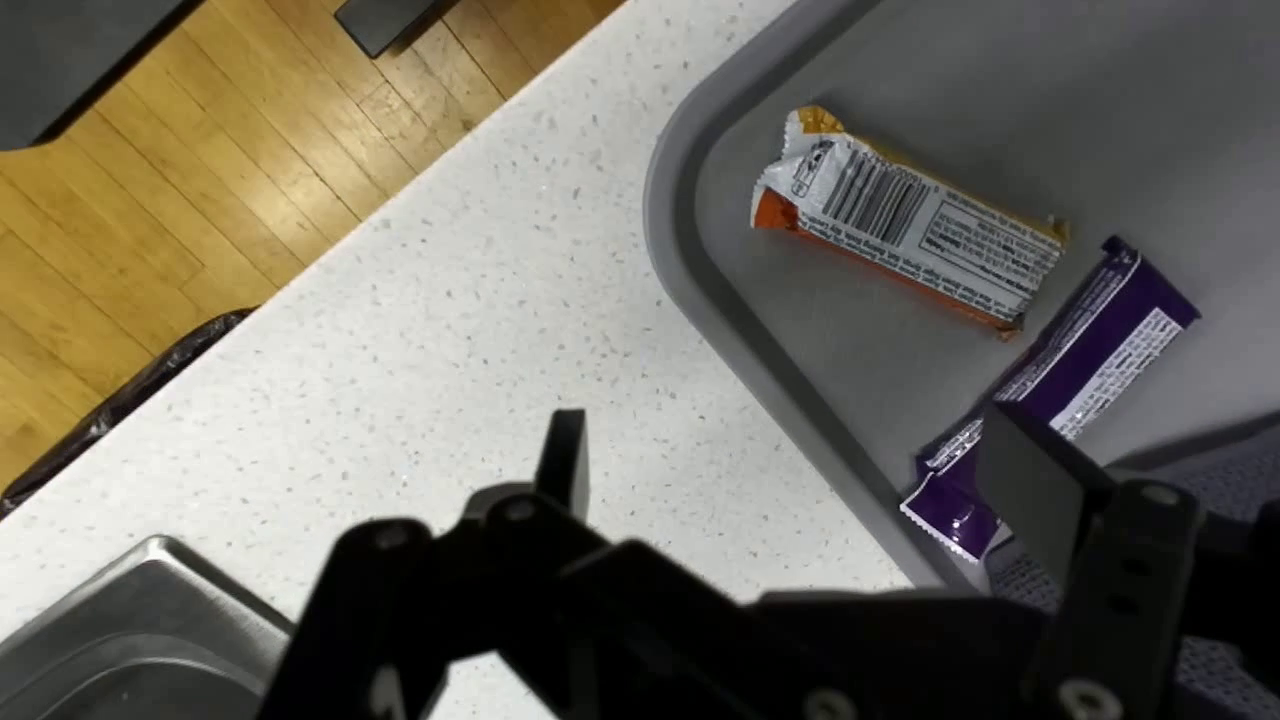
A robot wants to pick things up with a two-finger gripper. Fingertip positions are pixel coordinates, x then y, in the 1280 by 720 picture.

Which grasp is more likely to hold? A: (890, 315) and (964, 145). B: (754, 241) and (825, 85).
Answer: A

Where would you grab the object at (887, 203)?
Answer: [[861, 290], [944, 147]]

